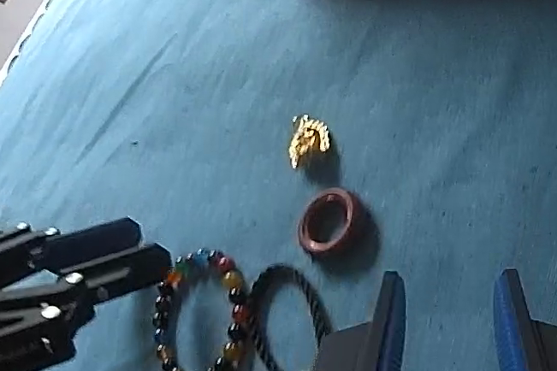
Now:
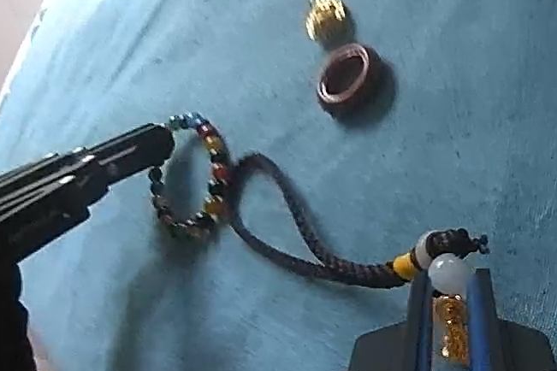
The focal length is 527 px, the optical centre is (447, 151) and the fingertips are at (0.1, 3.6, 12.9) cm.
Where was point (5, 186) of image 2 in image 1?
out of view
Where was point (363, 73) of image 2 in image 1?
[346, 224]
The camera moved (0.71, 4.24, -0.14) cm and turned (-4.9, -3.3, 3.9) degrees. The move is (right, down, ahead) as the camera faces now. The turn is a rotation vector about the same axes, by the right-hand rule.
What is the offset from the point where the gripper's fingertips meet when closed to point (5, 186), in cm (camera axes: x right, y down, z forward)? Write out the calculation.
Same point in image 1: out of view, so can't triangulate
Depth ~ 19.6 cm
Right of the camera ~ -22.4 cm
Down from the camera ~ 1.8 cm
Offset = (right, down, depth) - fingertips = (-22.4, 1.8, 19.6) - (0.1, 3.6, 12.9) = (-22.5, -1.8, 6.7) cm
If I closed now, would that point be between the fingertips? no
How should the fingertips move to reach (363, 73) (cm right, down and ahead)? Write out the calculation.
Same point in image 1: (346, 224)
Lens distortion: small
With the camera's turn undone = (346, 224) rotated by (4.9, 3.3, -3.9) degrees = (381, 184)
Disparity in y = 184 - 73 = 111 px
Pixels from centre = 184 - 151 = 33 px
Depth = (focal length * move down - pixels from centre * move ahead) / disparity = (527 * 4.24 - 33 * (-0.14)) / 111 = (2234.48 - (-4.62)) / 111 = 2239.1 / 111 = 20.2 cm
Right of the camera = (x - centre x) * depth / focal length = (363 - 447) * 20.2 / 527 = -3.2 cm
Down from the camera = (y - centre y) * depth / focal length = (73 - 151) * 20.2 / 527 = -3.0 cm
Offset = (right, down, depth) - fingertips = (-3.2, -3.0, 20.2) - (0.1, 3.6, 12.9) = (-3.3, -6.6, 7.3) cm
If I closed now, would that point be between the fingertips? no
